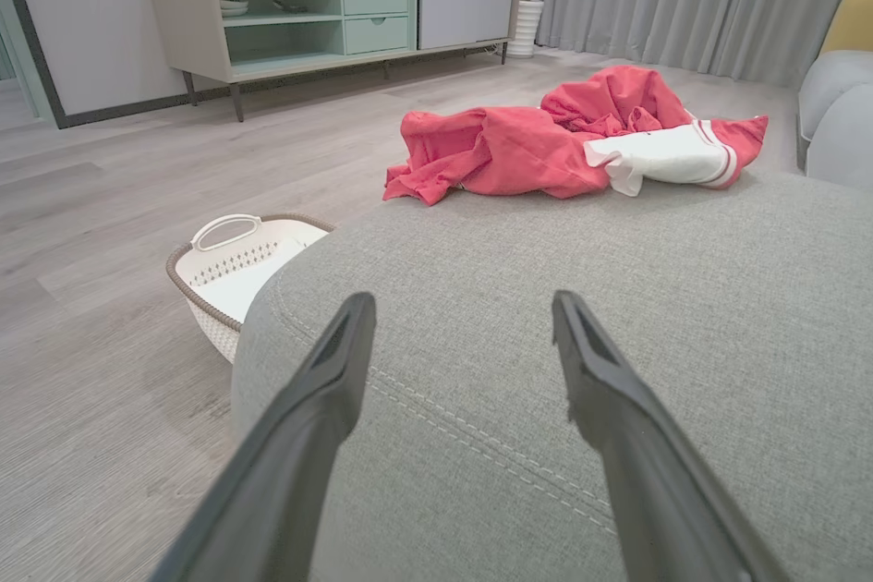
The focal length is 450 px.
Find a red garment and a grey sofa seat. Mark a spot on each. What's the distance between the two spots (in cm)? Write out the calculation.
Red garment: at (495, 151), depth ≈ 34.9 cm
Grey sofa seat: at (824, 312), depth ≈ 25.0 cm
Gap in the image plane ≈ 21.4 cm
Depth gap = 34.9 - 25.0 = 9.9 cm
Straight-line distance = sqrt(gap in the image plane^2 + depth gap^2) = sqrt(21.4^2 + 9.9^2) = 23.6 cm
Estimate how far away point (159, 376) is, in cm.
65.8
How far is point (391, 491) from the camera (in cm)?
22.8
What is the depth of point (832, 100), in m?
1.421
